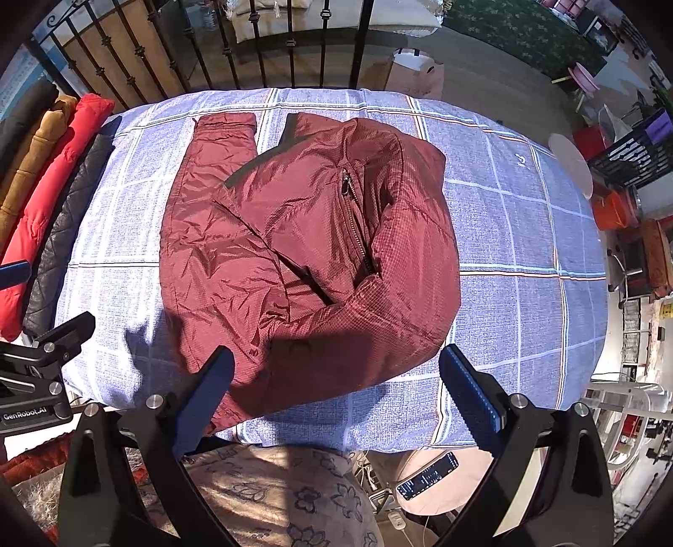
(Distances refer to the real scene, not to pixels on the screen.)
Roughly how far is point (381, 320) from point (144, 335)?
38.8 centimetres

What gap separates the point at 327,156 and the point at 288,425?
1.219ft

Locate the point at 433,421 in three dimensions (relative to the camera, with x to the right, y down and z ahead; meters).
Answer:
(0.161, 0.240, 0.350)

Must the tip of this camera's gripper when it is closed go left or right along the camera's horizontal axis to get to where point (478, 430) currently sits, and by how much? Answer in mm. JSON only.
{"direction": "right", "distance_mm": 53}

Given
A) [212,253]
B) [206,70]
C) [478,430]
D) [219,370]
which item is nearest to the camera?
[478,430]

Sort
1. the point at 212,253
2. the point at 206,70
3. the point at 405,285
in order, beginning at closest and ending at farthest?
the point at 405,285 → the point at 212,253 → the point at 206,70

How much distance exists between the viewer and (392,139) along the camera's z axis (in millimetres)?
244

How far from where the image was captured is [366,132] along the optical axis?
27.0cm

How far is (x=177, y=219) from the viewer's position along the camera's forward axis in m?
0.32

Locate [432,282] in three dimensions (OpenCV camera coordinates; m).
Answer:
(0.082, 0.007, 0.206)

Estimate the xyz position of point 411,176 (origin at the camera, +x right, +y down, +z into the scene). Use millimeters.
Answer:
(67, -85, 207)

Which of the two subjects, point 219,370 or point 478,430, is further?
point 219,370

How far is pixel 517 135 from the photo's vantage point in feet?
1.47

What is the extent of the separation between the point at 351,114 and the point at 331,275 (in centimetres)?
36.9

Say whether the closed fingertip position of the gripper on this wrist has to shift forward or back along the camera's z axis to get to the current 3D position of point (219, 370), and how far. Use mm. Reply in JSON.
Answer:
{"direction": "back", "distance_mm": 29}

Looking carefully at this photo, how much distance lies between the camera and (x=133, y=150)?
404 millimetres

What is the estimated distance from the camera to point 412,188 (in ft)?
0.66

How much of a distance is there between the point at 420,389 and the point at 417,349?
0.18m

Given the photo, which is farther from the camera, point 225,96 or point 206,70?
point 206,70

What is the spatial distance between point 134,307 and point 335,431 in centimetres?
39.0

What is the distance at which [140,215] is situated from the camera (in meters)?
0.38

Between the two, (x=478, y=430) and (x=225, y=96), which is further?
(x=225, y=96)

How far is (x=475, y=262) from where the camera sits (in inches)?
15.47

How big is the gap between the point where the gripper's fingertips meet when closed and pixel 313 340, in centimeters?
10.5

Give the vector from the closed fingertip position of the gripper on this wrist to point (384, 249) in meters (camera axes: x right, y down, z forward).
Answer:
(0.035, -0.055, 0.058)

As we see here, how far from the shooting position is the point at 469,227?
403 millimetres

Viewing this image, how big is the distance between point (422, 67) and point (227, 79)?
827mm
